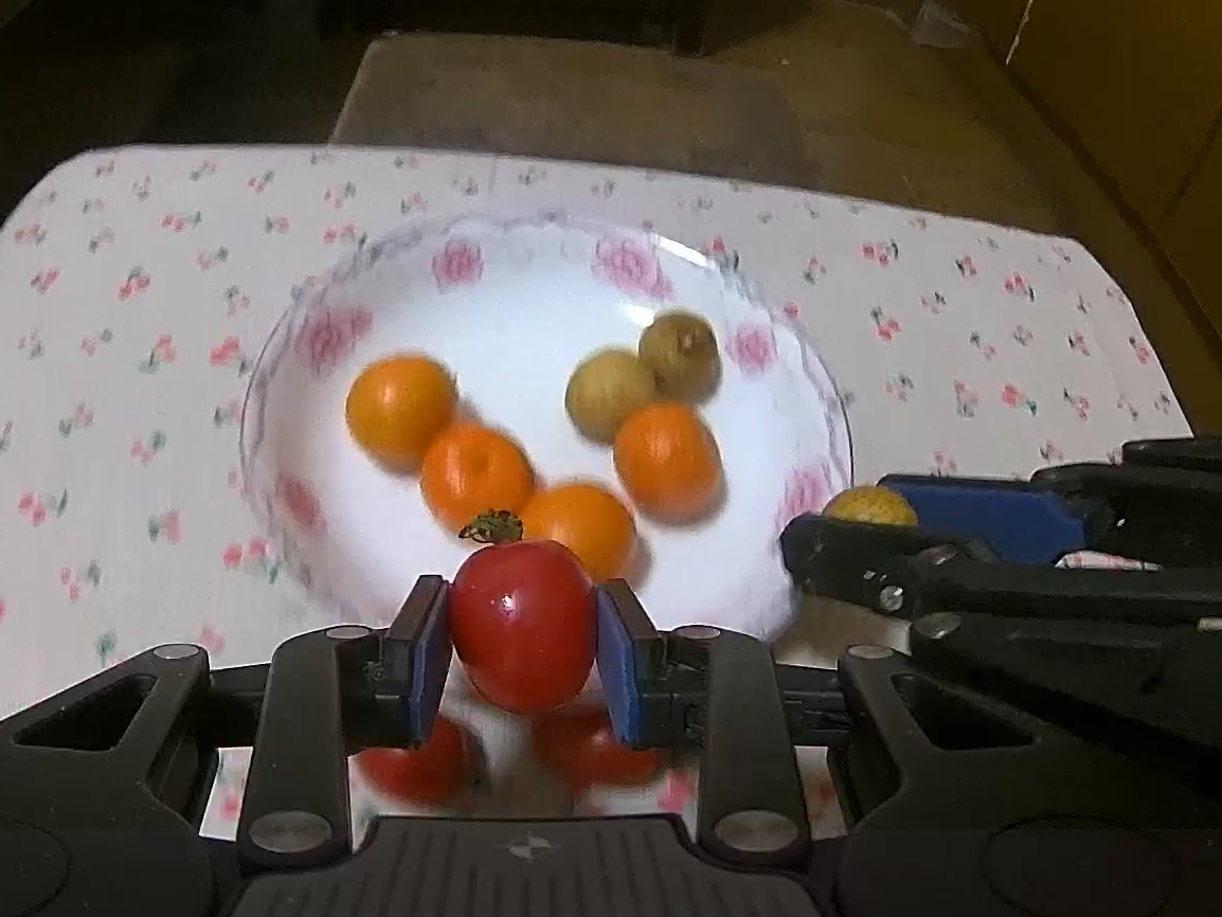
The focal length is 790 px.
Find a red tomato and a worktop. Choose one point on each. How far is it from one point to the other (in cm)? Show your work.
Red tomato: at (523, 641), depth ≈ 13.5 cm
Worktop: at (34, 381), depth ≈ 26.5 cm
Offset across the image ≈ 19.8 cm
Depth offset = 26.5 - 13.5 = 13.0 cm
Straight-line distance = √(offset across the image² + depth offset²) = √(19.8² + 13.0²) = 23.7 cm
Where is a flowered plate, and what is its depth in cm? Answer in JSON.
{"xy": [320, 349], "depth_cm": 25.5}
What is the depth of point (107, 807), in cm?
5.8
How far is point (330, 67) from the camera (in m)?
0.923
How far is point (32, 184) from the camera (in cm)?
39.2
